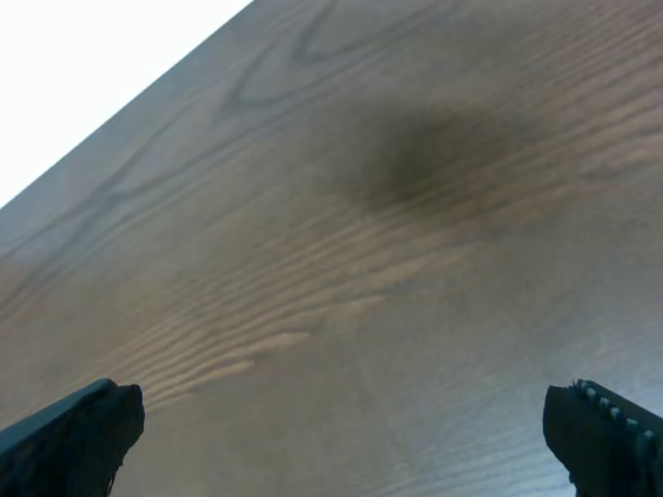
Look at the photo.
Next: depth of point x=136, y=97 minus depth of point x=58, y=430.
Approx. 18 inches
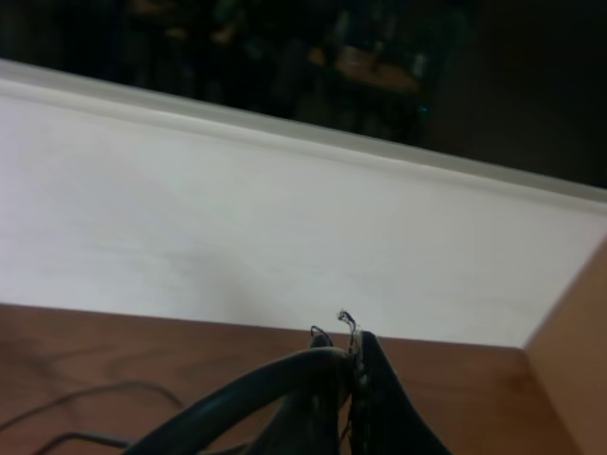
Next: depth of point x=295, y=62 minus depth of point x=46, y=207.
Approx. 7 inches
